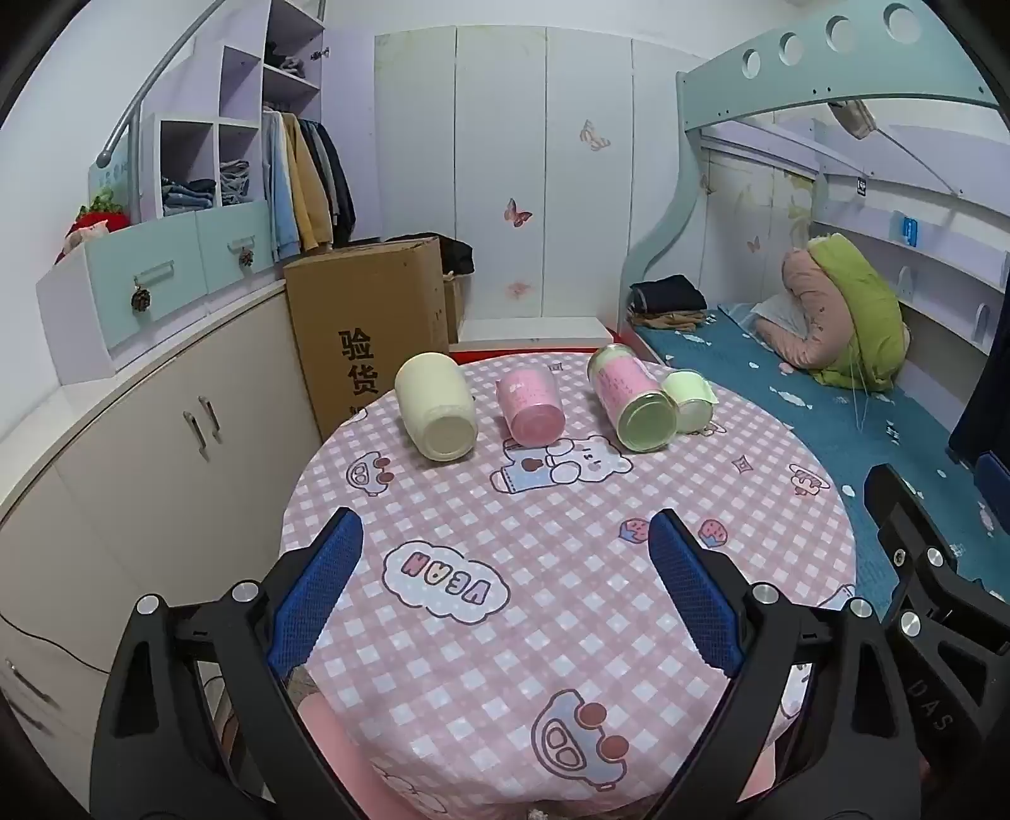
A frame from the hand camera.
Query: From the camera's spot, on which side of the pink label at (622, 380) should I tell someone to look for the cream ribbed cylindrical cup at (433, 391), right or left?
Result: left
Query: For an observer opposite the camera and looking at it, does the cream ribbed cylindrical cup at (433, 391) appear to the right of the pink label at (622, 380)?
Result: yes
